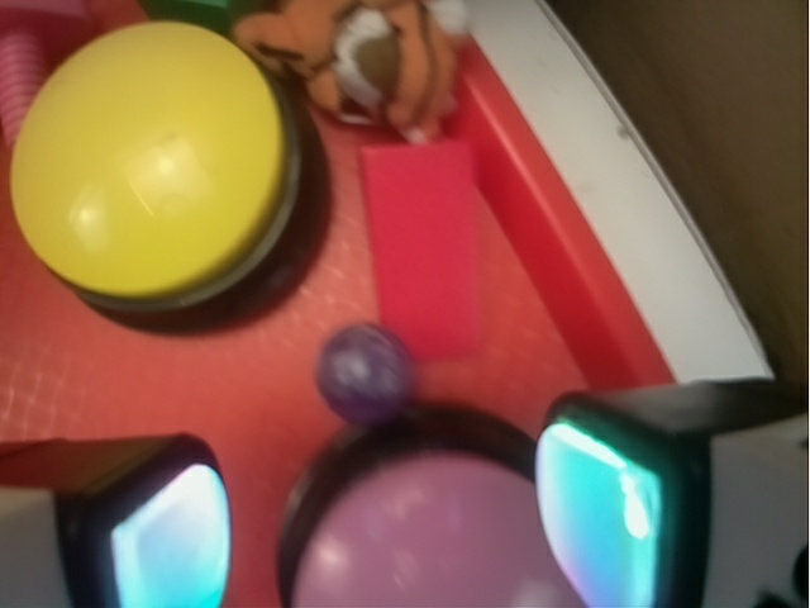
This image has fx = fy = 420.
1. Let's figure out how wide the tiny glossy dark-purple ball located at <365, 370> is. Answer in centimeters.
2.6 cm.
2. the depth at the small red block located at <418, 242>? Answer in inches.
4.5 in.
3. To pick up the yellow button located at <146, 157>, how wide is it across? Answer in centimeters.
6.9 cm.
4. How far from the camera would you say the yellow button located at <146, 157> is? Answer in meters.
0.092 m.
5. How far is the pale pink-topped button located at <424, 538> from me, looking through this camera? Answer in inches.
3.7 in.
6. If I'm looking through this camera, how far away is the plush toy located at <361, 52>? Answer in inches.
4.0 in.
